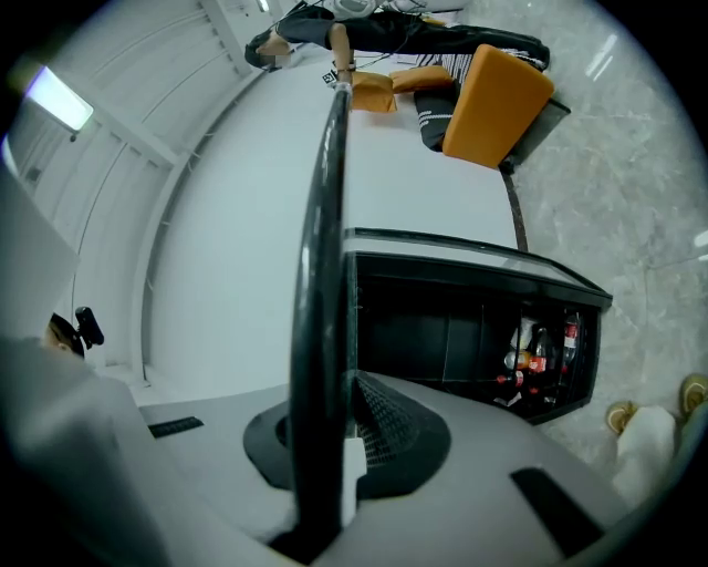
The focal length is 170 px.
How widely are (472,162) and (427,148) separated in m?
0.29

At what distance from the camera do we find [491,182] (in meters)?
0.71

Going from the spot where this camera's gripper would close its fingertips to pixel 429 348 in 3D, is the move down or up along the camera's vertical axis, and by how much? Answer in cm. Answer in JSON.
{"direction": "down", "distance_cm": 18.3}

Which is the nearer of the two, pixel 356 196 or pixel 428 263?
pixel 428 263

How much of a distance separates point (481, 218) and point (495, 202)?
174 mm

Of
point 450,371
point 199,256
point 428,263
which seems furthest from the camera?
point 199,256

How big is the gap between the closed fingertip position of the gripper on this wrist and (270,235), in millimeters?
847

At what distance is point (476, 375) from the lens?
55.0cm

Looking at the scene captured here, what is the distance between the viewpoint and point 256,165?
863mm

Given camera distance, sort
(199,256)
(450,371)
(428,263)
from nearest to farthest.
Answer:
(428,263), (450,371), (199,256)

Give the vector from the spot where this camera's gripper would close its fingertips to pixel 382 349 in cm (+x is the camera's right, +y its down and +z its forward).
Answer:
(11.3, 18.3, 49.4)

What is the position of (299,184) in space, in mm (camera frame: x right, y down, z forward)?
(-296, -553, 799)

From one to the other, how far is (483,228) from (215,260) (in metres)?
1.46

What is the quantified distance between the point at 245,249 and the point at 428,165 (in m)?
1.08

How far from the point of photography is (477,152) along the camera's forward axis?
0.65 meters

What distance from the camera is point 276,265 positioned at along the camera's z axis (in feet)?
2.46

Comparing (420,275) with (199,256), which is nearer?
(420,275)

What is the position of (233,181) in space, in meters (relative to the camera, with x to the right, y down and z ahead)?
(-0.805, -0.709, 0.869)

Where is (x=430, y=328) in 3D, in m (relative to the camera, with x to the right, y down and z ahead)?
(0.292, 0.159, 0.592)

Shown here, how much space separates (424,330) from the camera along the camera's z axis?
0.59 metres

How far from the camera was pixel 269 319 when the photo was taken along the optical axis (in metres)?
0.72

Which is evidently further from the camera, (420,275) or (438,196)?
(438,196)

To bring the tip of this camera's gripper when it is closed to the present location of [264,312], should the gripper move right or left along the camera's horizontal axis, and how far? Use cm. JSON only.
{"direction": "left", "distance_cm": 41.0}

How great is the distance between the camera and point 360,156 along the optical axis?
78.3 cm

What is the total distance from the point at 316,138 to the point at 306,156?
0.17 meters

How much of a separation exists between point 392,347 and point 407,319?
0.12 meters

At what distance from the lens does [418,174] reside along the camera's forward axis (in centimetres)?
74.3
